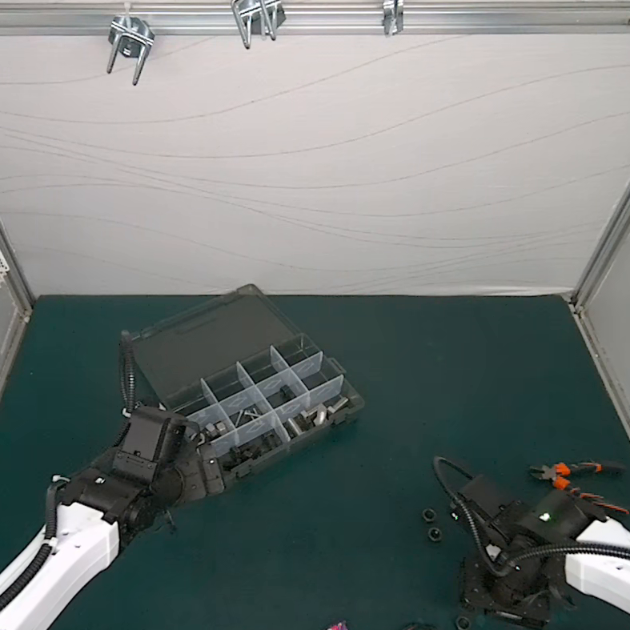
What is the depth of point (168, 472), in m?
0.723
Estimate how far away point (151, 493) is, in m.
0.635
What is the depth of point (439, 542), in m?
0.903
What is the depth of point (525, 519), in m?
0.593
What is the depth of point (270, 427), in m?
1.028
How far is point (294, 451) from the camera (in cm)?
99.7
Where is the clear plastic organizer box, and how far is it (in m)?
(246, 379), 1.055 m
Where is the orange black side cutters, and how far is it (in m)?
(558, 474), 0.968 m
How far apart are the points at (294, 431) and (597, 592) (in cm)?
55.5
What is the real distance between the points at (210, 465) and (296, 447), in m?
0.247
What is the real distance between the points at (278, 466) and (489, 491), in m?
0.398
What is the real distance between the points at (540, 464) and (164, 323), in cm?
74.7
